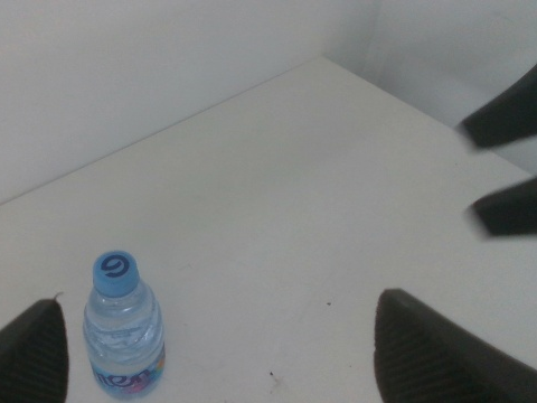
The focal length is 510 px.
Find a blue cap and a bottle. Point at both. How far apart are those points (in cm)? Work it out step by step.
Blue cap: at (115, 264), depth ≈ 35.5 cm
Bottle: at (122, 312), depth ≈ 37.1 cm
Difference across the image ≈ 3.7 cm
Depth difference = 37.1 − 35.5 = 1.6 cm
Total distance = √(difference across the image² + depth difference²) = √(3.7² + 1.6²) = 4.0 cm
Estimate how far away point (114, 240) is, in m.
0.615
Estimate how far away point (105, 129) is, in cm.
68.3
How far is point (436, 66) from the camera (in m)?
0.887
